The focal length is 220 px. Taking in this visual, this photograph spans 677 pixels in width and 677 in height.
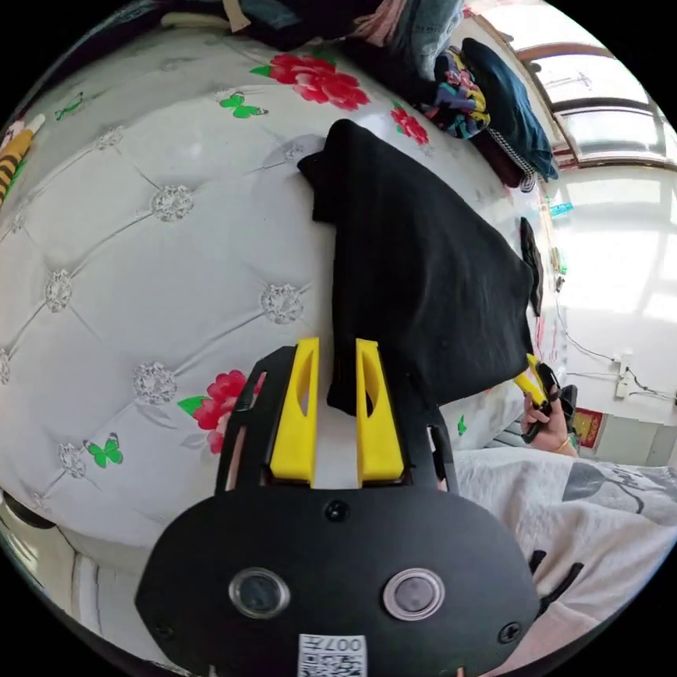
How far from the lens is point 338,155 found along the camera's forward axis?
173mm

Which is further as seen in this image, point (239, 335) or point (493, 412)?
point (493, 412)

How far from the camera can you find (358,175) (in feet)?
0.57

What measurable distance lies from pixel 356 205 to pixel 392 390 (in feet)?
0.55

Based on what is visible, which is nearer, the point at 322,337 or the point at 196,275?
the point at 196,275

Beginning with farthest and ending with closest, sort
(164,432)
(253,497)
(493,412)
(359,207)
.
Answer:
(493,412), (359,207), (164,432), (253,497)

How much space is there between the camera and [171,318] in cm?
13.4

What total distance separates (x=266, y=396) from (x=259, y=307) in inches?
4.02

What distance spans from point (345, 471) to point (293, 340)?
0.516ft

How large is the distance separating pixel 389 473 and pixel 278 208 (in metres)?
0.20

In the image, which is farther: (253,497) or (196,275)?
(196,275)

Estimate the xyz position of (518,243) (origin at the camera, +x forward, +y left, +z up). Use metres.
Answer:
(0.507, -0.559, 0.297)

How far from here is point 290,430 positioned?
72 mm

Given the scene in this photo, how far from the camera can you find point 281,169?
0.16 m

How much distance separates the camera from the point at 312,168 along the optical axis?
0.561ft

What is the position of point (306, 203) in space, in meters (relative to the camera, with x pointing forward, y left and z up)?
(0.179, 0.029, 0.125)

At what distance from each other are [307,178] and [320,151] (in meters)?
0.04

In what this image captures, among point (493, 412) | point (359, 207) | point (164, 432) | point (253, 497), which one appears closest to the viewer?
point (253, 497)

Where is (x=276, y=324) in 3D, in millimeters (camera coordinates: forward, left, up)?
(175, 51, 11)

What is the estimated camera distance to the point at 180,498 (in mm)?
130

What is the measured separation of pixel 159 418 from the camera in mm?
129

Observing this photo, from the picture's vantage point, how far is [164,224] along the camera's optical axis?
123 mm

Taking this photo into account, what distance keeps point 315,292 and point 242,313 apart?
6.6 cm
